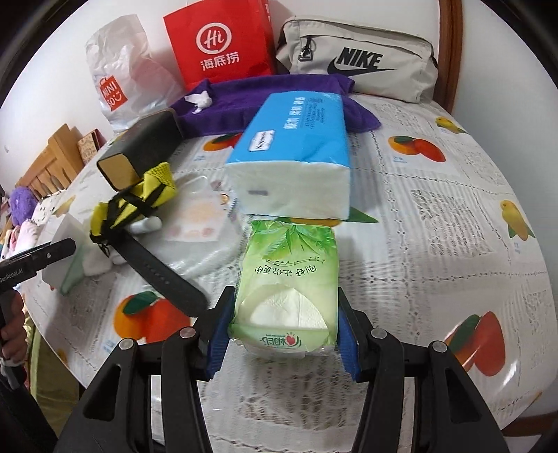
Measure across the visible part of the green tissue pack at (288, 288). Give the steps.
True size ~ 5.1 cm
Edges: (238, 284), (337, 293)
Size in pixels = sqrt((337 - 238)**2 + (293 - 284)**2) = 99 px
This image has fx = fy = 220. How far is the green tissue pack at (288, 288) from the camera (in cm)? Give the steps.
Depth = focal length * true size / size in pixels = 220 * 5.1 / 99 = 11.3 cm
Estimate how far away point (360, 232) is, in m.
0.160
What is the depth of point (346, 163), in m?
0.129
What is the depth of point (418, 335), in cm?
10.8
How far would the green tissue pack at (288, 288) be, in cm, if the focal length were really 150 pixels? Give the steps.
Depth = focal length * true size / size in pixels = 150 * 5.1 / 99 = 7.7 cm
